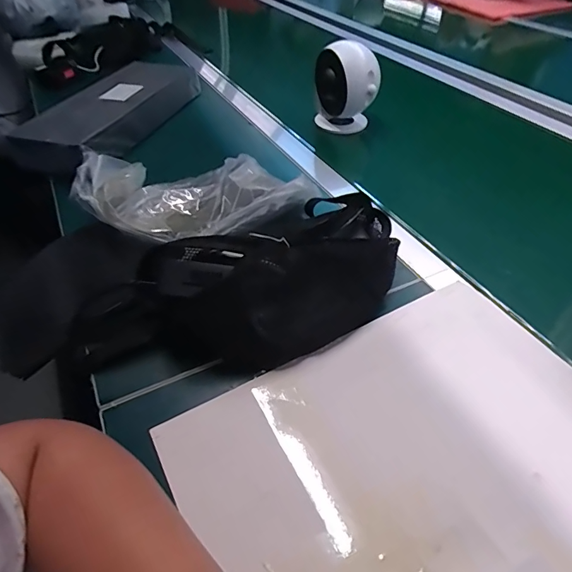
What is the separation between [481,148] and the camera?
2.645 ft

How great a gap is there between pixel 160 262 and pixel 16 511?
0.744 ft

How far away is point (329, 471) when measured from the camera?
1.076ft

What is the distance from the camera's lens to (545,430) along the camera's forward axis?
34.3 cm

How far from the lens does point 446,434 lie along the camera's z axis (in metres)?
0.345

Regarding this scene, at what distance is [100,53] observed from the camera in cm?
106.4

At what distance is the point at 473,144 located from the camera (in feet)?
2.641

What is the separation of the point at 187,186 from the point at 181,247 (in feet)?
0.538

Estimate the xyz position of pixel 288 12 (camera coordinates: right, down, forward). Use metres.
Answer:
(0.014, -1.368, 2.140)

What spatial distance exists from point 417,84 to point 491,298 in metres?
0.468

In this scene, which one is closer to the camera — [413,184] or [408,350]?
[408,350]

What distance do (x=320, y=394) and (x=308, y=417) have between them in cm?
2.3

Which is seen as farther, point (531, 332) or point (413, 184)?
point (413, 184)

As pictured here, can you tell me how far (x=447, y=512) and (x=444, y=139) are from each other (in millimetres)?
687

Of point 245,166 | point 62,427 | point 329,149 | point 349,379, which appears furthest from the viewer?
point 329,149

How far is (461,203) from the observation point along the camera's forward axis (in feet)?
2.827

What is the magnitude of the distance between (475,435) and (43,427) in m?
0.323

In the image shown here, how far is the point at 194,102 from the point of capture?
0.878 meters

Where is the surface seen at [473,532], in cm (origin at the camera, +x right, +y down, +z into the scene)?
(12.9, 16.9, 29.3)

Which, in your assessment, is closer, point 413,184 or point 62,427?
point 62,427

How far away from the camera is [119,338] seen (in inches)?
15.93

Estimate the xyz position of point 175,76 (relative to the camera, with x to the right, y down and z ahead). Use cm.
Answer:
(-21.0, -39.9, 81.5)

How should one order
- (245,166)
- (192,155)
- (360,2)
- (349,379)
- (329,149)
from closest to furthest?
(349,379), (245,166), (329,149), (192,155), (360,2)
